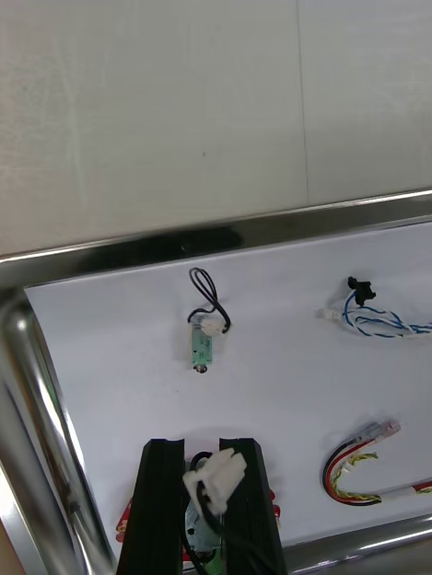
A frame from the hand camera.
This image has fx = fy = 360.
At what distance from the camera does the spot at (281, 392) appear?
Roughly 198 millimetres from the viewpoint.
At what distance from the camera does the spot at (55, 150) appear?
Roughly 142 millimetres from the viewpoint.
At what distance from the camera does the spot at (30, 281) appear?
Roughly 129 millimetres from the viewpoint.
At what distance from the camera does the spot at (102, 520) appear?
Roughly 207 millimetres from the viewpoint.
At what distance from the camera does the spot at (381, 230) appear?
Roughly 173 millimetres from the viewpoint.
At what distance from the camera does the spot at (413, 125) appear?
Roughly 162 millimetres from the viewpoint.
